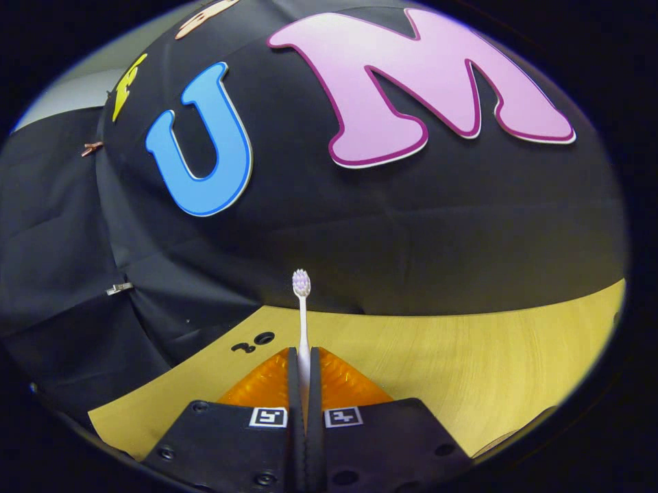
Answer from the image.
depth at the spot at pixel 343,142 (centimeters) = 25.4
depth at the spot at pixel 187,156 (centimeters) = 34.2
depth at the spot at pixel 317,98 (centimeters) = 22.9
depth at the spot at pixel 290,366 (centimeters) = 10.3
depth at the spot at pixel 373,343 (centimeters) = 35.9
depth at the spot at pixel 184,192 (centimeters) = 39.7
